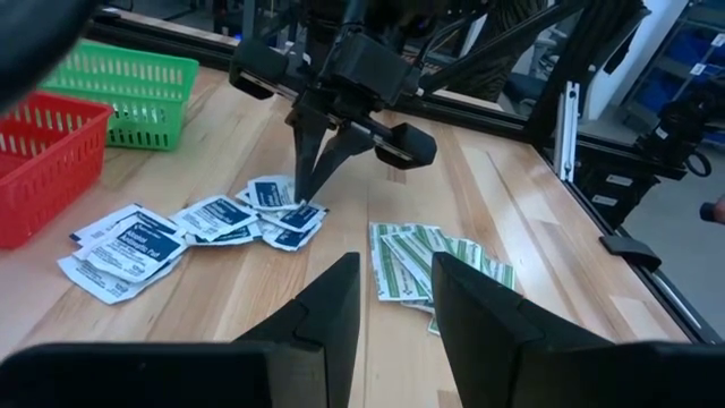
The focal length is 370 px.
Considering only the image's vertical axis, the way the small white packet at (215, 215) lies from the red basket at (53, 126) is down.
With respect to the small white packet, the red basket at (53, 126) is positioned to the left in the frame.
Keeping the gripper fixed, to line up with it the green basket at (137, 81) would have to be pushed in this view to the right.
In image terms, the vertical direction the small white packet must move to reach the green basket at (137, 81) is up.
